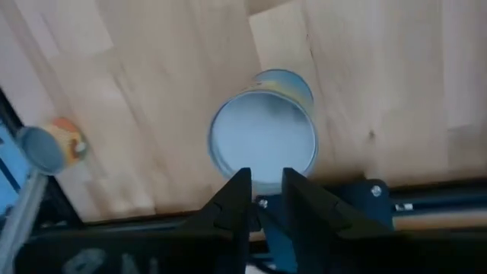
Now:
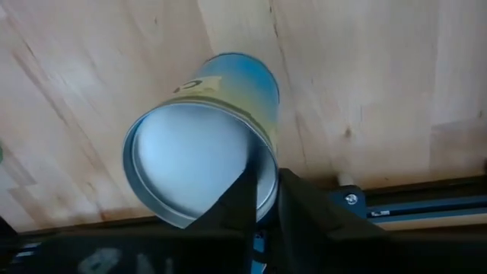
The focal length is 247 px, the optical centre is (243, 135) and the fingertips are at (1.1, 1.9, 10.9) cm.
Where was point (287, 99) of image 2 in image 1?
[320, 106]
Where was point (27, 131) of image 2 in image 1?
[109, 132]
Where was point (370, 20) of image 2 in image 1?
[387, 42]
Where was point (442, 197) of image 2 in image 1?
[461, 193]
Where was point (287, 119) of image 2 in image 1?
[319, 122]
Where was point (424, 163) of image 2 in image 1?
[443, 163]
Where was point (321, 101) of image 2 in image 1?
[348, 107]
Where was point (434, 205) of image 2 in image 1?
[454, 200]
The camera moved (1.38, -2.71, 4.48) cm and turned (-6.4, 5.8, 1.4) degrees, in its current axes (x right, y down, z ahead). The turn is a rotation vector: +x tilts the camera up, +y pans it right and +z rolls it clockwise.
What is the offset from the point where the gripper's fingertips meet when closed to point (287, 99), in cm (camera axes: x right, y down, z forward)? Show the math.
Match in image 1: (320, 106)
Lens distortion: small
With the camera's turn undone = (320, 106) rotated by (6.4, -5.8, -1.4) degrees = (293, 77)
Parallax in y = 77 - 99 = -22 px
Pixels from centre = 77 - 135 = -58 px
Depth = (focal length · move down - pixels from centre · move ahead) / parallax = (247 · (-2.71) - (-58) · 4.48) / (-22) = (-669.37 - (-259.84)) / (-22) = -409.53 / (-22) = 18.6 cm
Right of the camera = (x - centre x) · depth / focal length = (287 - 243) · 18.6 / 247 = 3.3 cm
Down from the camera = (y - centre y) · depth / focal length = (99 - 135) · 18.6 / 247 = -2.7 cm
From the fingertips = (right, down, depth) - fingertips = (3.3, -2.7, 18.6) - (1.1, 1.9, 10.9) = (2.2, -4.6, 7.7) cm
Between the fingers? no
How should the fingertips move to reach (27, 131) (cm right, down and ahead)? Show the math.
Match in image 1: (109, 132)
Lens distortion: small
With the camera's turn undone = (109, 132) rotated by (6.4, -5.8, -1.4) degrees = (73, 107)
Parallax in x = 73 - 27 = 46 px
Pixels from centre = 73 - 243 = -170 px
Depth = (focal length · move right - pixels from centre · move ahead) / parallax = (247 · 1.38 - (-170) · 4.48) / 46 = (340.86 - (-761.6)) / 46 = 1102.46 / 46 = 24.0 cm
Right of the camera ≈ -21.4 cm
Down from the camera ≈ -0.4 cm
From the fingertips = (right, down, depth) - fingertips = (-21.4, -0.4, 24.0) - (1.1, 1.9, 10.9) = (-22.5, -2.3, 13.1) cm
Between the fingers? no
